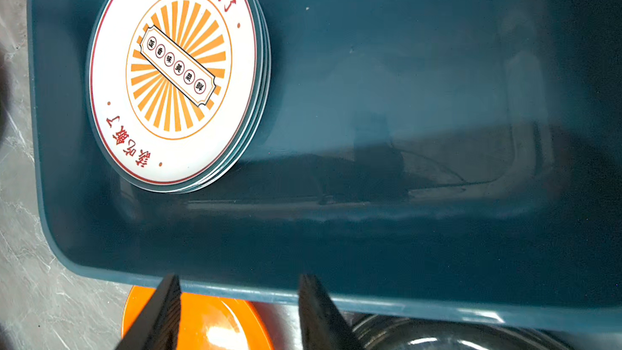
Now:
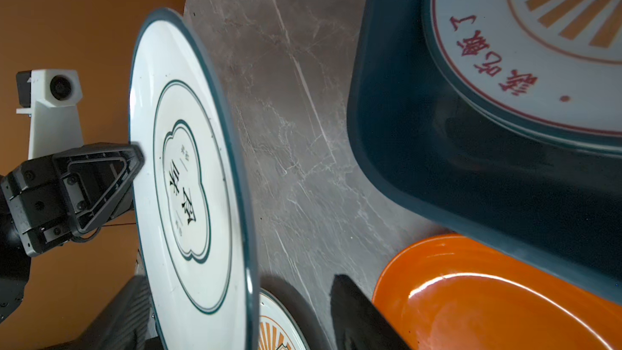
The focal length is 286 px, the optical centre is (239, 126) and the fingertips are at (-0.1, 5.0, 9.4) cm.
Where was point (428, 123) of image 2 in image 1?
[117, 196]
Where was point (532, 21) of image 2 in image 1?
[142, 118]
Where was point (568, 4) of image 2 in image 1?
[152, 107]
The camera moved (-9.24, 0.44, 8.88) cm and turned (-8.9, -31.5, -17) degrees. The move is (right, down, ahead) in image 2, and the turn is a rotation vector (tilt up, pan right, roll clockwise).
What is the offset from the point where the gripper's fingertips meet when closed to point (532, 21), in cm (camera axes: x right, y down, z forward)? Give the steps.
Same point in image 1: (142, 118)
Lens distortion: small
With the camera's turn undone = (142, 118) rotated by (8.9, 31.5, 17) degrees = (315, 69)
Disparity in x = 315 - 532 = -217 px
Pixels from centre = 315 - 239 = 76 px
Depth = (focal length * move right - pixels from centre * move ahead) / disparity = (286 * (-9.24) - 76 * 8.88) / (-217) = (-2642.64 - 674.88) / (-217) = -3317.52 / (-217) = 15.3 cm
Right of the camera ≈ 15.7 cm
Down from the camera ≈ -5.2 cm
Offset = (right, down, depth) - fingertips = (15.7, -5.2, 15.3) - (-0.1, 5.0, 9.4) = (15.8, -10.2, 5.9) cm
Between the fingers? no
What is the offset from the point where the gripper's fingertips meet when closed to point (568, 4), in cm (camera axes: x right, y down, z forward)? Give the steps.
Same point in image 1: (152, 107)
Lens distortion: small
With the camera's turn undone = (152, 107) rotated by (8.9, 31.5, 17) degrees = (328, 60)
Disparity in x = 328 - 568 = -240 px
Pixels from centre = 328 - 239 = 89 px
Depth = (focal length * move right - pixels from centre * move ahead) / disparity = (286 * (-9.24) - 89 * 8.88) / (-240) = (-2642.64 - 790.32) / (-240) = -3432.96 / (-240) = 14.3 cm
Right of the camera ≈ 16.5 cm
Down from the camera ≈ -5.7 cm
Offset = (right, down, depth) - fingertips = (16.5, -5.7, 14.3) - (-0.1, 5.0, 9.4) = (16.6, -10.7, 4.9) cm
Between the fingers? no
